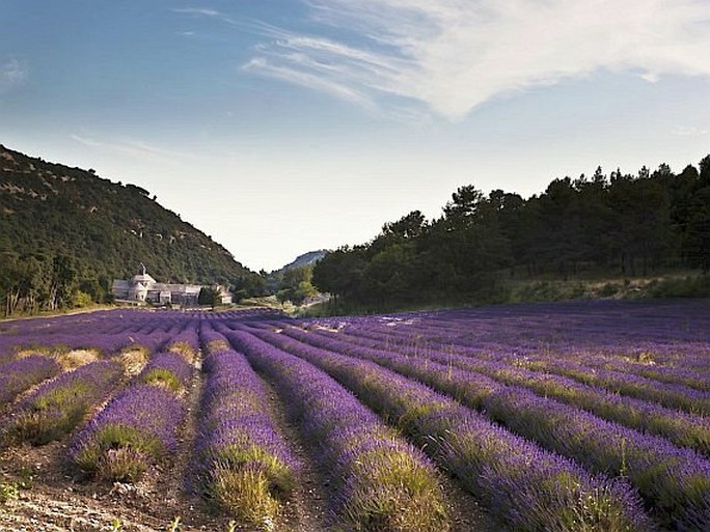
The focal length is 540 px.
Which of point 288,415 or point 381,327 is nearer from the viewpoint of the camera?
point 288,415

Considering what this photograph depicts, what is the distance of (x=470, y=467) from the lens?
513cm

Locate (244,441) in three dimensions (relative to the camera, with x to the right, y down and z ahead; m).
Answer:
(-1.12, 1.78, 5.43)

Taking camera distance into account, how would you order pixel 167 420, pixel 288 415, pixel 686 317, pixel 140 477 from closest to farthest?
1. pixel 140 477
2. pixel 167 420
3. pixel 288 415
4. pixel 686 317

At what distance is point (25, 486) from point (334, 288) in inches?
2558

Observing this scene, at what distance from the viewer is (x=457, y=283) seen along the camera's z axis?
50.6 meters

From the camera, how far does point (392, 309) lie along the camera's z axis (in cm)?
5759

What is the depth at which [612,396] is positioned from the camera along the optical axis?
7.55 meters

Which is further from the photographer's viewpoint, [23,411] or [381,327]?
[381,327]

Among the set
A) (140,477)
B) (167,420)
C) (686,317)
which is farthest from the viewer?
(686,317)

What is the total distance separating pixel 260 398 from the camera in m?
8.91

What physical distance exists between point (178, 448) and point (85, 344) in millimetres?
13528

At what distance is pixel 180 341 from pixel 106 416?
49.1 ft

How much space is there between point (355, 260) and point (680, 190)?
3515 centimetres

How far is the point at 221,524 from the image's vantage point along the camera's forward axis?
426cm

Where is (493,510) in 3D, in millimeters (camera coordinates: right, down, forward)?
(1114, 1969, 4307)

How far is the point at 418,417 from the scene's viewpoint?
707 centimetres

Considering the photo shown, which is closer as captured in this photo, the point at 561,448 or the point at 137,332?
the point at 561,448

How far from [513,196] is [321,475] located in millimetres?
65537

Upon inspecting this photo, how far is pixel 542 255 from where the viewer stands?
50.0 metres

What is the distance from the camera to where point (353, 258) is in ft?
222

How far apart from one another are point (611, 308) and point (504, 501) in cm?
2854

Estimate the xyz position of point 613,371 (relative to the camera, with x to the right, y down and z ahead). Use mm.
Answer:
(4978, 2037, 10299)
